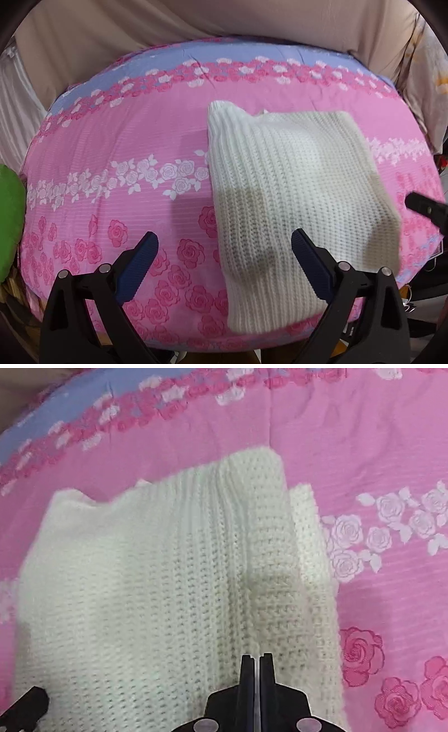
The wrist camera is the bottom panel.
- Taking depth into account, what's the distance between the point at column 394, row 540 and the knit seen at column 155, row 613?
1. 17.1 cm 2. 10.1 cm 3. 29.1 cm
- 1
- Depth check: which is nearer the camera, the knit seen at column 155, row 613 or the point at column 404, row 535?
1. the knit seen at column 155, row 613 2. the point at column 404, row 535
- 1
- Is the point at column 57, row 580 or the point at column 30, row 537 the nearer one?
1. the point at column 57, row 580 2. the point at column 30, row 537
- 1
